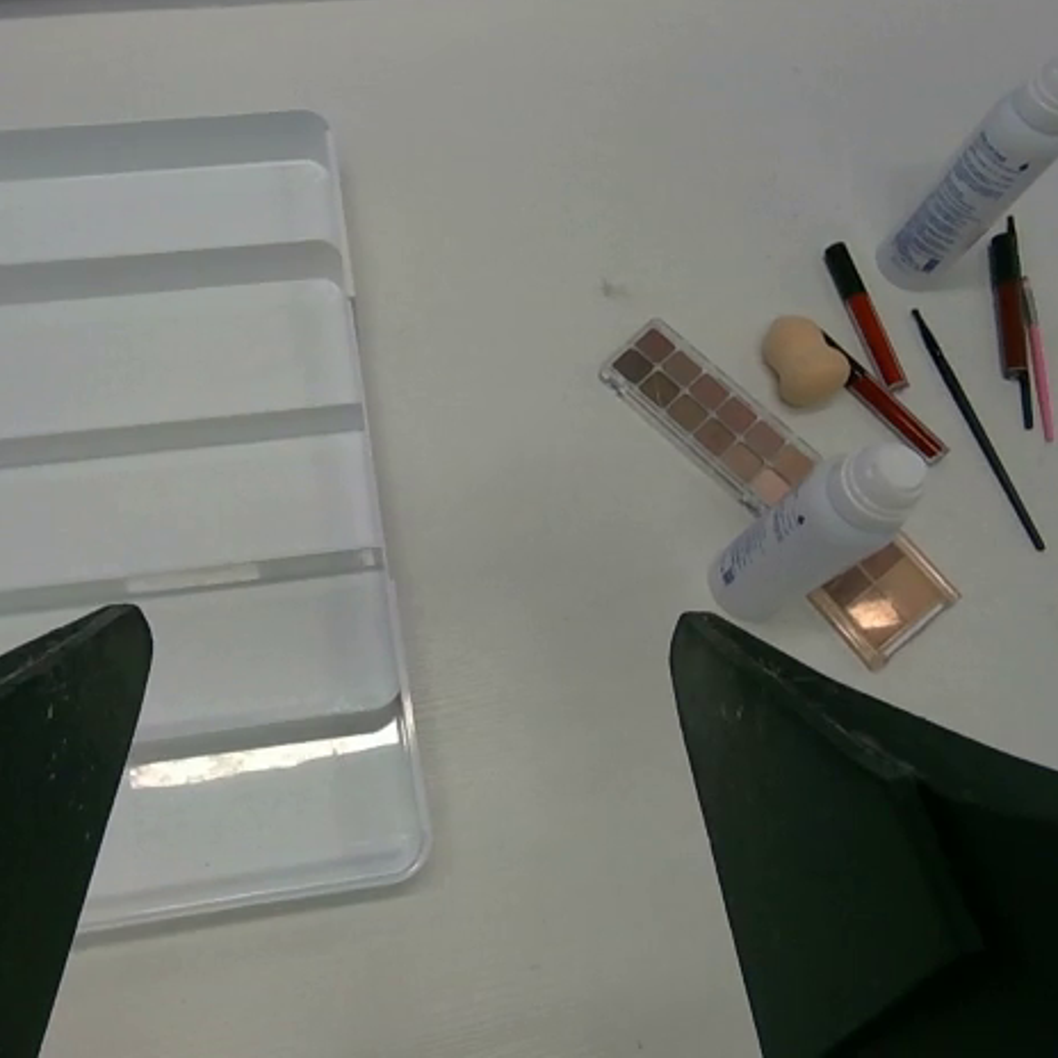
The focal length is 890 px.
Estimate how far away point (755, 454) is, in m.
0.502
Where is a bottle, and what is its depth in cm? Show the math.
Position in the image: (1027, 133)
Opposite edges: (965, 143), (1018, 194)
Apparent span = sqrt((1018 - 965)^2 + (194 - 143)^2) = 74 px
Real span ≈ 3.9 cm
Distance = focal length * real span / apparent span = 890 * 3.9 / 74 = 46.9 cm
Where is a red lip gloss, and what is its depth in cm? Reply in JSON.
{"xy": [840, 261], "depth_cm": 54.7}
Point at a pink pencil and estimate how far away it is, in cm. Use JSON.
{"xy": [1031, 318], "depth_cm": 55.0}
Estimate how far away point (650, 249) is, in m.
0.550
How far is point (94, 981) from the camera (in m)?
0.391
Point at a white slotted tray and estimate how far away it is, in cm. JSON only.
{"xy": [99, 397], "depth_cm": 48.4}
